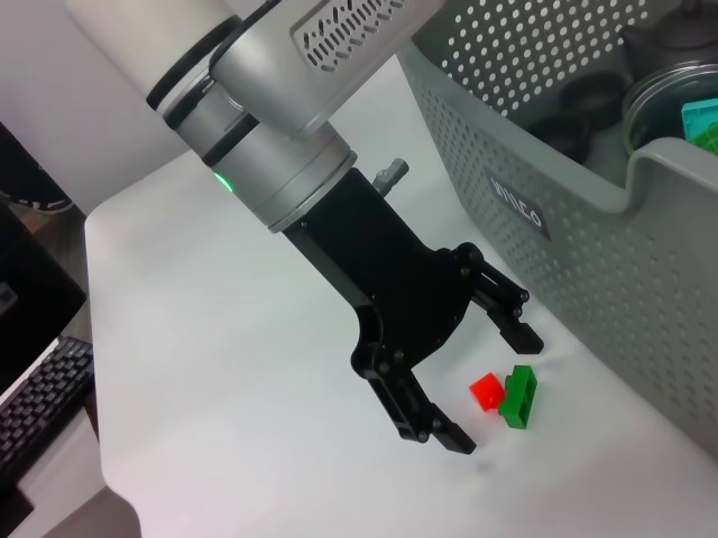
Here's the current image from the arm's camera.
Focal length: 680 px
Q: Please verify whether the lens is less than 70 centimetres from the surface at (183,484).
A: yes
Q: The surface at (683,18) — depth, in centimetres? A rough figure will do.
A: I'd estimate 46 centimetres.
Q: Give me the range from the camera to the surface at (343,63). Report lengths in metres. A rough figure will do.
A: The surface at (343,63) sits about 0.24 metres away.
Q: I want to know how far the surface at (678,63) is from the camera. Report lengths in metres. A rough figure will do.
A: Somewhere near 0.45 metres.
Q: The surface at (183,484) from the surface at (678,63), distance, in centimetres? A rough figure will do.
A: Best guess: 42 centimetres.
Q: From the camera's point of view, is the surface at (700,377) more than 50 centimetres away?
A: no
